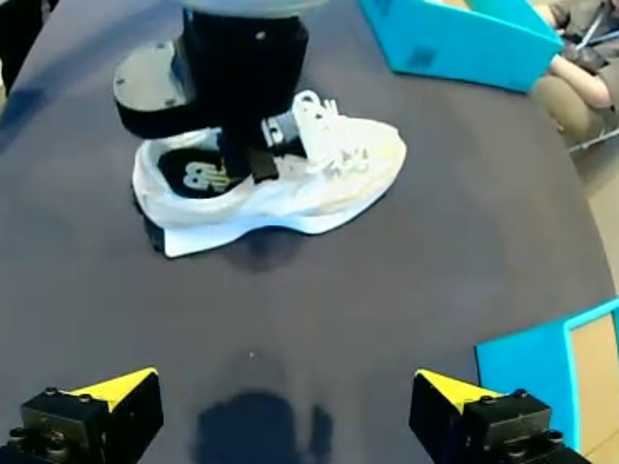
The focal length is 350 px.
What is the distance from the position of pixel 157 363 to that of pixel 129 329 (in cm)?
4.5

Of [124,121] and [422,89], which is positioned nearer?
[124,121]

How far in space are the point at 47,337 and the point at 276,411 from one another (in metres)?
0.26

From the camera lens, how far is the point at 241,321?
0.33 m

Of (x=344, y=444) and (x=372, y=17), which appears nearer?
(x=344, y=444)

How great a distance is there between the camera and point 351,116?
450 millimetres

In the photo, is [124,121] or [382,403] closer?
[124,121]

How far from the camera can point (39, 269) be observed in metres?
0.32

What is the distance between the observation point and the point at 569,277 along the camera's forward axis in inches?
16.16

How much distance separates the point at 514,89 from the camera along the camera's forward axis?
1.778 feet

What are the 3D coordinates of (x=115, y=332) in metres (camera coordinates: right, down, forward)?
(-0.195, 0.101, 0.306)

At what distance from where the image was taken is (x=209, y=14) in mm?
142

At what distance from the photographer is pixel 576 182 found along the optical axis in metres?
0.49

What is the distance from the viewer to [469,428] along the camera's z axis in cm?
7.5

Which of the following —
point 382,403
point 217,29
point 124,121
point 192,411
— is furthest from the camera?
point 382,403

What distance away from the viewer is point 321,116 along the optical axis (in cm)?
32.2

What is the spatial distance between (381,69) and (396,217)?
0.26m

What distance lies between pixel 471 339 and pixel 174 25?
63.8 centimetres

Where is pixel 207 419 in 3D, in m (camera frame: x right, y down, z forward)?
(-0.095, 0.177, 0.289)

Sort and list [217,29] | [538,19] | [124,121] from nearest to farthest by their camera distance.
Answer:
[217,29] → [124,121] → [538,19]

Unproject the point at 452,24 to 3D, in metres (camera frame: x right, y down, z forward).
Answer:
(0.208, -0.297, 0.409)

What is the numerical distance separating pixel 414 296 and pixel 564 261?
27.2cm

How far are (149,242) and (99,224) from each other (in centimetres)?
6.9
